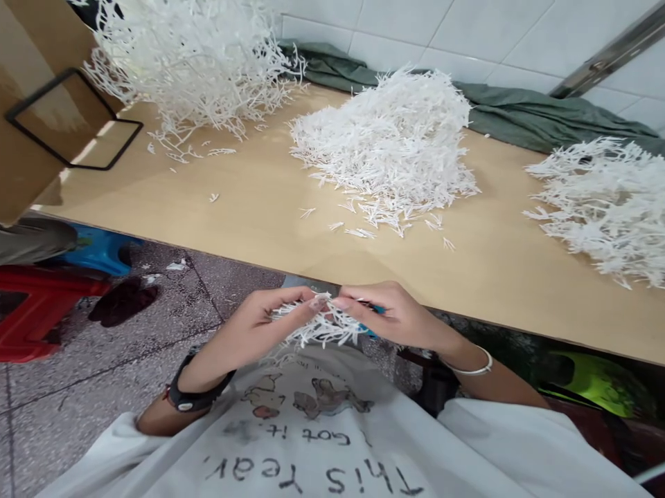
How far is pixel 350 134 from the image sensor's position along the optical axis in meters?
0.329

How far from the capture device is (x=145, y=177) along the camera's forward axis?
0.279 m

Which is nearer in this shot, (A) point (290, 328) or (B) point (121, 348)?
(A) point (290, 328)

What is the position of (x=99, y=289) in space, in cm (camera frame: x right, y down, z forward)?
(-97.5, 22.7, 77.1)

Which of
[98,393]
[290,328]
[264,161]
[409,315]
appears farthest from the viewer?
[98,393]

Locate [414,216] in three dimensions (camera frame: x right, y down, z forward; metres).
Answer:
(0.125, -0.068, 0.365)

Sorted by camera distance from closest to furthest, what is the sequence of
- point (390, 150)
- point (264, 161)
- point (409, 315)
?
point (409, 315), point (390, 150), point (264, 161)

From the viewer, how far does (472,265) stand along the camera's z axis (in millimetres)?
352

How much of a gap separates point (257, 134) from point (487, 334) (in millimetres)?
1479

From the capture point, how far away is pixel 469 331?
1.161 meters

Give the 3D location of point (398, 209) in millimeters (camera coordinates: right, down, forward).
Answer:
(100, -82, 362)

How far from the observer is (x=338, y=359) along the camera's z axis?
367mm

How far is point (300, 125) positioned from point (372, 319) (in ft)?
1.432

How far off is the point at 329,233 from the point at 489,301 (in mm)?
250

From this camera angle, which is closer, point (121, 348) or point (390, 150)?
point (390, 150)

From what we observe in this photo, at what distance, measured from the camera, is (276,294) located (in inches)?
7.02

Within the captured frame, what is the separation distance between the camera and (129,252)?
937mm

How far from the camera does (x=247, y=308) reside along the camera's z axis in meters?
0.170

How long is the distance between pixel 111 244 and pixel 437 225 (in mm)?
1151

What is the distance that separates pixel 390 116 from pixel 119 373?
4.164 ft

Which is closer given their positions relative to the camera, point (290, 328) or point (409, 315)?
point (290, 328)

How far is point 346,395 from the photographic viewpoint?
0.267m

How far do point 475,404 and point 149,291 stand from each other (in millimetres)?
1105
